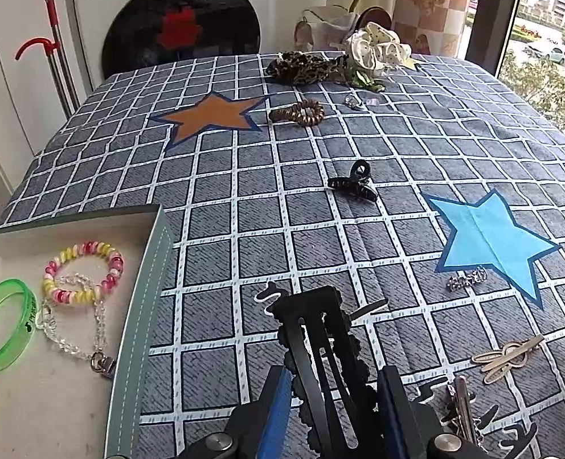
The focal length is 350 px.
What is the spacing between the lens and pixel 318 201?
0.284 m

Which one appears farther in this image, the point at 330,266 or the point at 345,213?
the point at 345,213

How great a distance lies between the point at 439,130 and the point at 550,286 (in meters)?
0.231

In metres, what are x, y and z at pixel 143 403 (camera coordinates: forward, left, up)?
(0.173, 0.084, -0.095)

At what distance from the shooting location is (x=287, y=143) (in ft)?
1.156

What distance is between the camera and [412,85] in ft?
1.594

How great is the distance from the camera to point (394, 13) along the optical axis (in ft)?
2.389

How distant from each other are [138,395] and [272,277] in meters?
0.115

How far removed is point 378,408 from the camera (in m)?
0.108

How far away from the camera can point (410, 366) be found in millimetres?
180

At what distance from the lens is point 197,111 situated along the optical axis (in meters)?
0.424

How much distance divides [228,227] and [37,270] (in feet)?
0.573

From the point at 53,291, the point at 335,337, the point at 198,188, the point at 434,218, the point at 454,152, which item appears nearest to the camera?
the point at 335,337

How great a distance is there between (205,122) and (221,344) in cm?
28.7

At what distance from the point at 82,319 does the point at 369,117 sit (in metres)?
0.353

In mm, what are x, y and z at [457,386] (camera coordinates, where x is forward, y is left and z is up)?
(163, -96, -86)

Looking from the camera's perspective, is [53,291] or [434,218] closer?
[53,291]

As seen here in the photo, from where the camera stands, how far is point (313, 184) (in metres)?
0.299

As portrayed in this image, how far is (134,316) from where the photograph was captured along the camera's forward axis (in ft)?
0.594

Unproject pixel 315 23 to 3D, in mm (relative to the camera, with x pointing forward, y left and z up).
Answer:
(894, -72, 605)

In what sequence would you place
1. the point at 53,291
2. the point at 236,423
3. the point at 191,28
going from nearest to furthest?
the point at 236,423
the point at 53,291
the point at 191,28

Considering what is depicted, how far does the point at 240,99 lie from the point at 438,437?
44.5 centimetres

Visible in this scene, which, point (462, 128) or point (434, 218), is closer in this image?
point (434, 218)
